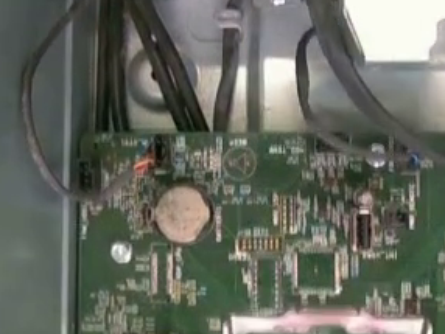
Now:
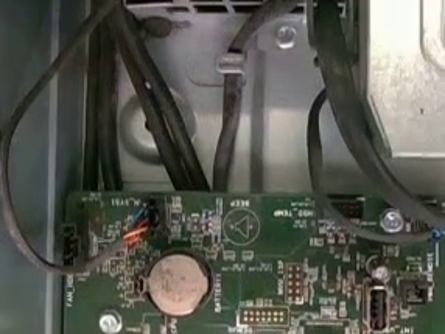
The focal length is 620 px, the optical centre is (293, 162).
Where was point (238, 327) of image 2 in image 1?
[238, 254]
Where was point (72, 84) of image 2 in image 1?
[84, 40]
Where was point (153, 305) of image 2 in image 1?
[160, 234]
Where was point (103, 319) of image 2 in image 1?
[114, 248]
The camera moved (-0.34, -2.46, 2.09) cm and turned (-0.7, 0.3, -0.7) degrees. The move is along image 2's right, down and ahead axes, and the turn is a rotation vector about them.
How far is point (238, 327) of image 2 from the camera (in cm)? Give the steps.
Match in image 1: (238, 254)
Lens distortion: small
Without the rotation = (238, 254) rotated by (0.7, -0.3, 0.7) degrees = (234, 246)
Parallax in y = 246 - 327 = -81 px
Pixels from centre = 246 - 162 = 84 px
Depth = (focal length * move down - pixels from centre * move ahead) / parallax = (620 * (-2.46) - 84 * 2.09) / (-81) = (-1525.2 - 175.56) / (-81) = -1700.76 / (-81) = 21.0 cm
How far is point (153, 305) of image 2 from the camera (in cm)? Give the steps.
Match in image 1: (160, 234)
Lens distortion: small
Without the rotation = (160, 234) rotated by (0.7, -0.3, 0.7) degrees = (156, 225)
Parallax in y = 225 - 305 = -80 px
Pixels from centre = 225 - 162 = 63 px
Depth = (focal length * move down - pixels from centre * move ahead) / parallax = (620 * (-2.46) - 63 * 2.09) / (-80) = (-1525.2 - 131.67) / (-80) = -1656.87 / (-80) = 20.7 cm
